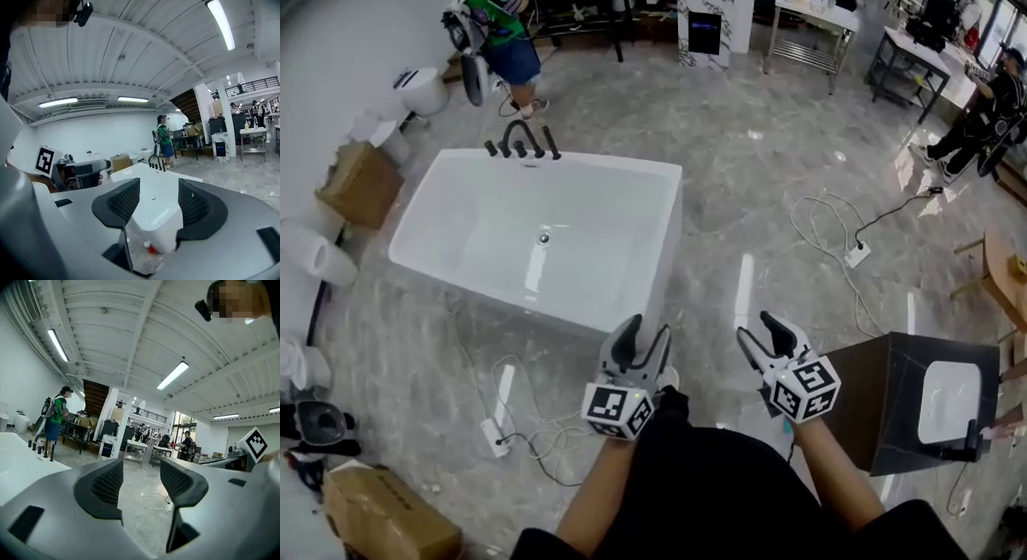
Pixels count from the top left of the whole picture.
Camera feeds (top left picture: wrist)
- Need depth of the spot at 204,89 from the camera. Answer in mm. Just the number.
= 2950
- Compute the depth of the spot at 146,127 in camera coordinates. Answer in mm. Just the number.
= 4601
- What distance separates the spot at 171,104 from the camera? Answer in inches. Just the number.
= 178.6
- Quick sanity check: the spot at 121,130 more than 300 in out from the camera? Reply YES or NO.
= NO
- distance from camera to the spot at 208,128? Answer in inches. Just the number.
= 97.7
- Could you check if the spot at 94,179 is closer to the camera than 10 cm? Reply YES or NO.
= NO
